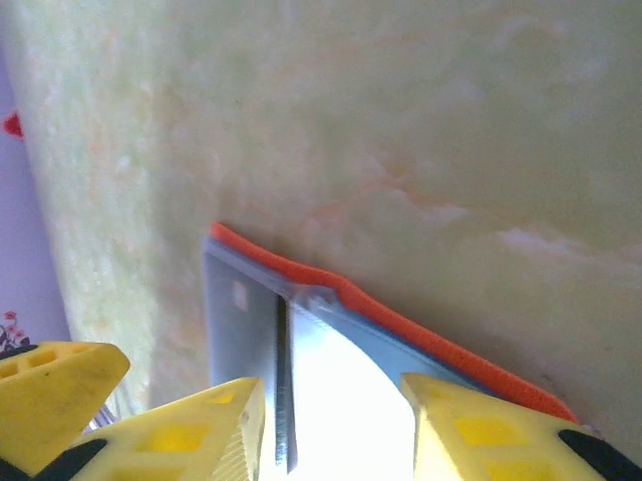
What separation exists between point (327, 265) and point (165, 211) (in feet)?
0.396

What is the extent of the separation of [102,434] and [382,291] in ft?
0.247

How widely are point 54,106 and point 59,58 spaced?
5.4 cm

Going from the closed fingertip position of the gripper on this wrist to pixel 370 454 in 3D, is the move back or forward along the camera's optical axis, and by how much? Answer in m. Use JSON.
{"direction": "forward", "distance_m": 0.028}

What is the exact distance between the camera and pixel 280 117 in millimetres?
129

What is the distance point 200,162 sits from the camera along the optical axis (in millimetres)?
172

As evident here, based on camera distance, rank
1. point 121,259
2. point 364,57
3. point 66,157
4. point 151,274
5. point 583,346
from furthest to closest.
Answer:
point 66,157 → point 121,259 → point 151,274 → point 364,57 → point 583,346

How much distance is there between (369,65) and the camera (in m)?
0.101

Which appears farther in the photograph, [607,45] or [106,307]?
[106,307]

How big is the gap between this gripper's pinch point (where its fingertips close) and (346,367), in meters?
0.029

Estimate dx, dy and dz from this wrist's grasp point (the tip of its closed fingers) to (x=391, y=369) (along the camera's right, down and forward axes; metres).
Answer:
(0.017, -0.001, 0.016)

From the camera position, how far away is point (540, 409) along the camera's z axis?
0.085 m

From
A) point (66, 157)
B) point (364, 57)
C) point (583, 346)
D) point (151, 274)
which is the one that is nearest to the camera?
point (583, 346)

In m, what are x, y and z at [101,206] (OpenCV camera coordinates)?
(-0.164, -0.025, 0.287)

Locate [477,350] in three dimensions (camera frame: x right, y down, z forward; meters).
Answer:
(0.038, 0.027, 0.096)

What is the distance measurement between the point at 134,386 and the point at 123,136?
219 millimetres

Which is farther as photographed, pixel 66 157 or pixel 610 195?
pixel 66 157

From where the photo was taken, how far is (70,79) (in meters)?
0.276

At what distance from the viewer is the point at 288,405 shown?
14.8 centimetres

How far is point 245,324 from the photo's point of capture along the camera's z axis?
16.2cm

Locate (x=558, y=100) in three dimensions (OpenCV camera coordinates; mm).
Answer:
(44, -27, 73)

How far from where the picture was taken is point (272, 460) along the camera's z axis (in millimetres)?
163

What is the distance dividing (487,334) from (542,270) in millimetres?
21

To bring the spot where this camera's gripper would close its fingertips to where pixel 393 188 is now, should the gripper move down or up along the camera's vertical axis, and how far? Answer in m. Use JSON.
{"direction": "up", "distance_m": 0.050}

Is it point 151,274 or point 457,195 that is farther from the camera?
point 151,274

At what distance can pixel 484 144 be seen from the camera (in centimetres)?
8.5

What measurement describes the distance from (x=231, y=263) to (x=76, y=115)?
213mm
